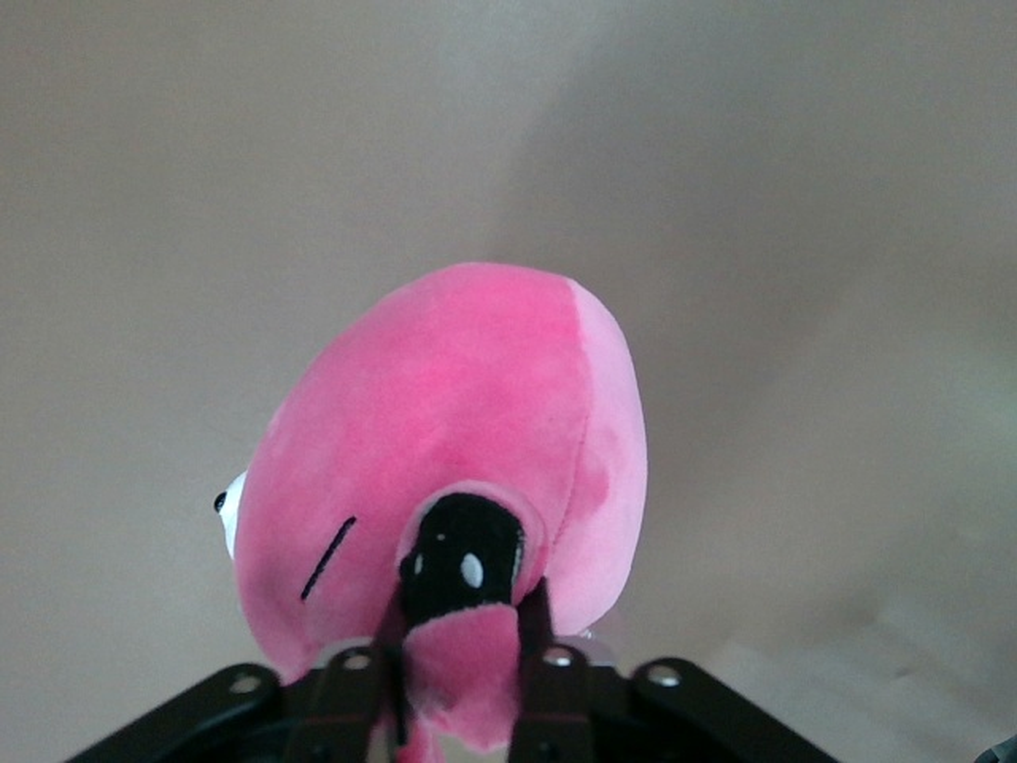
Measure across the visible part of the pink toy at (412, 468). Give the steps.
Physical span ≈ 11.2 cm
Edge pixels: (299, 383), (604, 612)
Span in the image = √((604 - 299)² + (612 - 383)²) = 381 px
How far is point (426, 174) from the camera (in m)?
0.462
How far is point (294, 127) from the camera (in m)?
0.449
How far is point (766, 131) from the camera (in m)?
0.456
